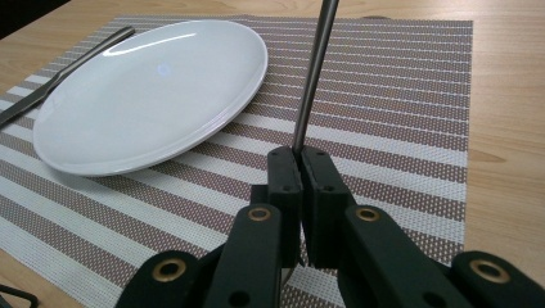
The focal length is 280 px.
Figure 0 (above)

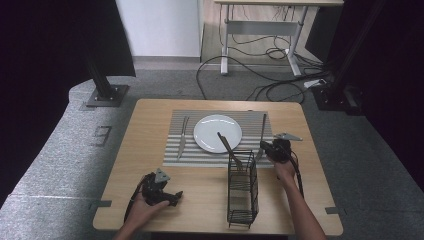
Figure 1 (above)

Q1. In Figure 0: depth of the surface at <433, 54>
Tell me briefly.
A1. Estimated at 0.216 meters.

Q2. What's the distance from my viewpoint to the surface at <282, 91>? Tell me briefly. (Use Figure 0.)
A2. Its depth is about 0.222 meters.

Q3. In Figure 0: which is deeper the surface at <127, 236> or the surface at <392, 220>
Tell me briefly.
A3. The surface at <127, 236> is the more distant one.

